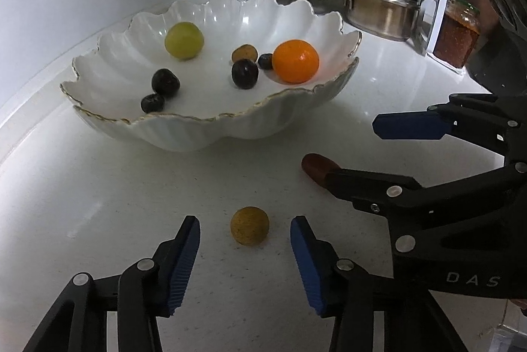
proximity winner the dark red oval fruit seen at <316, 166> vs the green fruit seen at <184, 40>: the dark red oval fruit
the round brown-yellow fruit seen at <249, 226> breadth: 22 millimetres
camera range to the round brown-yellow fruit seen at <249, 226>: 121 millimetres
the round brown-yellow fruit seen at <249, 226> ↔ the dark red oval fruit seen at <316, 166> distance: 62 millimetres
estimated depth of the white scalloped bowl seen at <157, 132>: 112 millimetres
